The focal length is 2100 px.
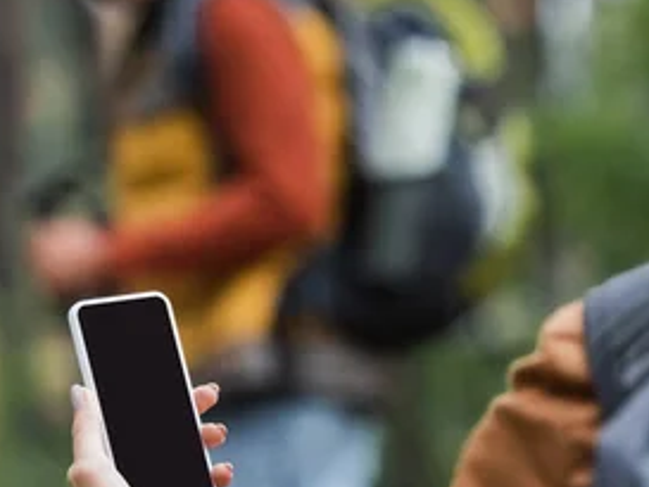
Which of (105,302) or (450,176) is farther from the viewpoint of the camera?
(450,176)

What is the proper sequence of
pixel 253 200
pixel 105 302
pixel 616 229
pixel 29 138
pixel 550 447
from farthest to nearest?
pixel 29 138 > pixel 616 229 > pixel 253 200 > pixel 105 302 > pixel 550 447

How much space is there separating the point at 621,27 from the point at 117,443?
785cm

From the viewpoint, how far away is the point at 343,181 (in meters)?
3.65

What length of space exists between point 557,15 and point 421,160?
48.9ft

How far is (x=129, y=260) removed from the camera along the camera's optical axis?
138 inches

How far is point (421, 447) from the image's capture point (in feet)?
23.6

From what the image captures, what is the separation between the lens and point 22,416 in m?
14.1

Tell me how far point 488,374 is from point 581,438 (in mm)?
5402

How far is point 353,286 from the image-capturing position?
12.0 feet

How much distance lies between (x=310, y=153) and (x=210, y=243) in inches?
8.7

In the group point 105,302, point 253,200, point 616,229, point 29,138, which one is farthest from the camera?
point 29,138

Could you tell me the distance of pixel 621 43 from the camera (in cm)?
936

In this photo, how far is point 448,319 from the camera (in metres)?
3.80

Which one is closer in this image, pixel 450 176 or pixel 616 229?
pixel 450 176

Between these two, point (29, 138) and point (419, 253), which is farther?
point (29, 138)

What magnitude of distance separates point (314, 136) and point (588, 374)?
6.93ft

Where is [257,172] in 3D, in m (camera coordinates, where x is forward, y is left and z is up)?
(3.42, 0.11, 0.12)

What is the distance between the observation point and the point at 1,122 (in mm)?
19902

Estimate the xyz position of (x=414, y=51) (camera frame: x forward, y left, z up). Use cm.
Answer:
(374, -16, 34)

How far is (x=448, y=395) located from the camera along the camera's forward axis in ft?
25.0

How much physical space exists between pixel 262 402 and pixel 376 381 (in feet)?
0.80

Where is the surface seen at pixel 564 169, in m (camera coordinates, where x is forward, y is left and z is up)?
(9.00, -1.03, 0.32)
